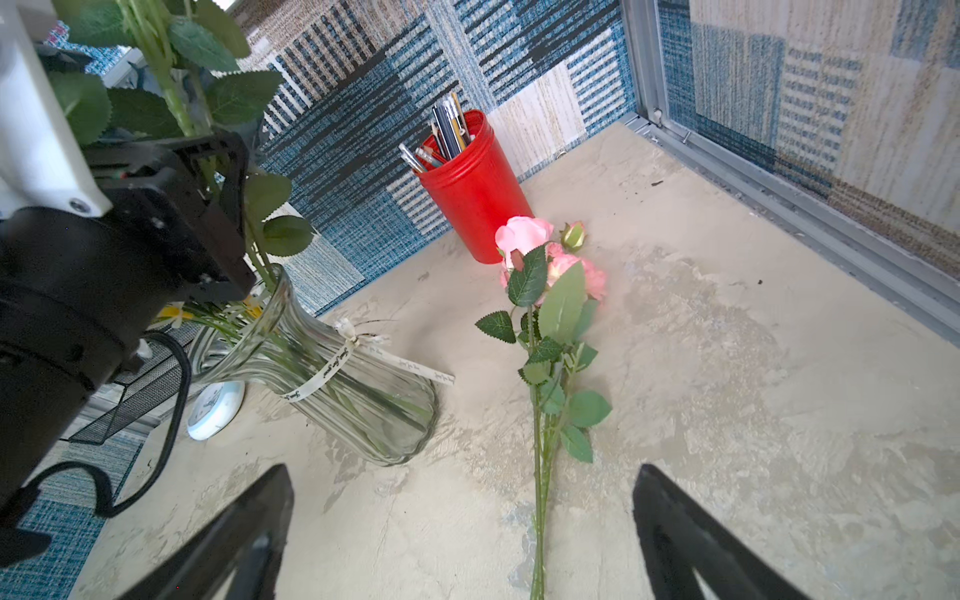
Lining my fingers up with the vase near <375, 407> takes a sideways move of 10cm to the left.
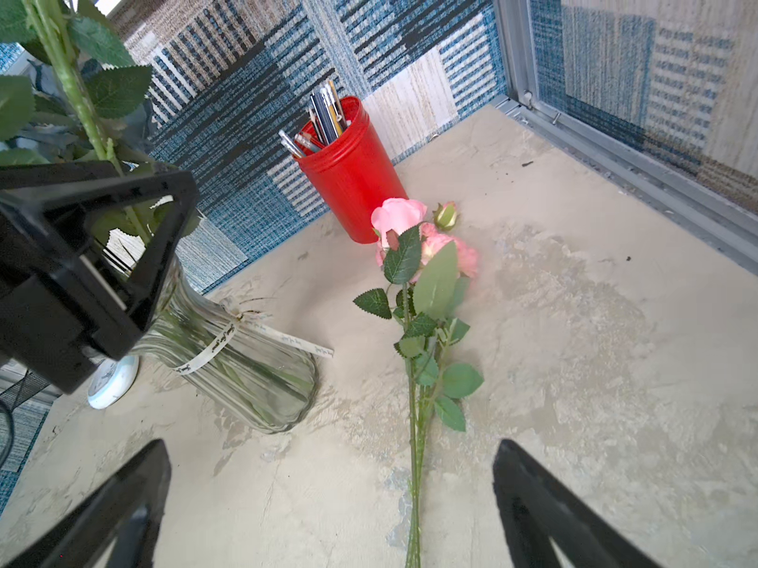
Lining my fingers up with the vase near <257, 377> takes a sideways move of 9cm to the left.
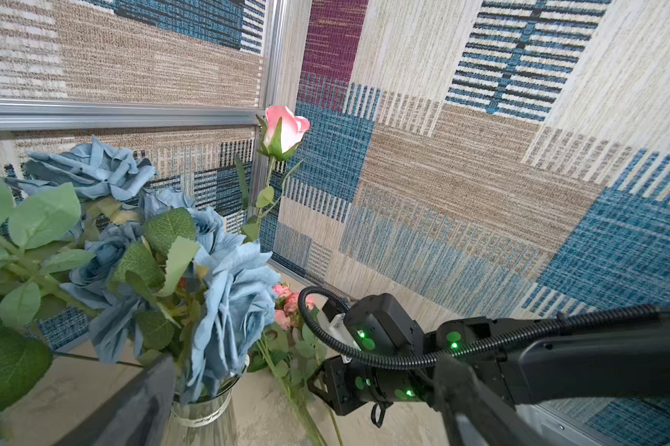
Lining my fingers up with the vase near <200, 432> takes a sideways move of 12cm to the left.
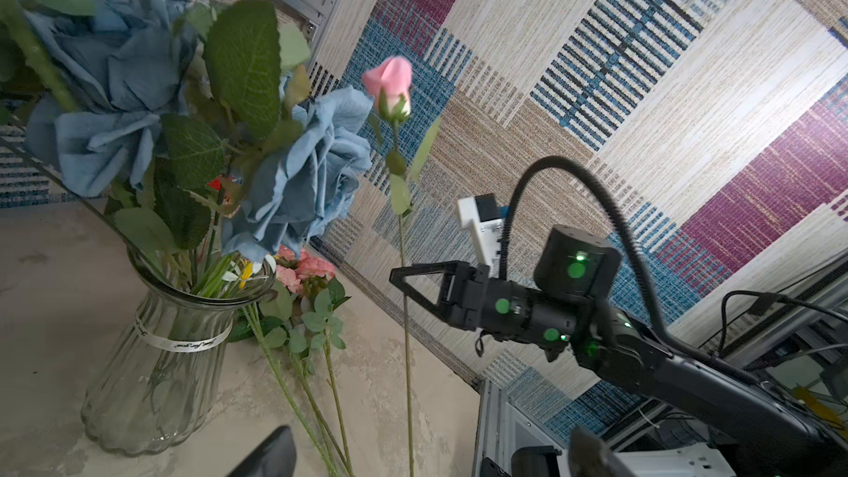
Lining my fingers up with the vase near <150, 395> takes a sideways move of 23cm to the left.
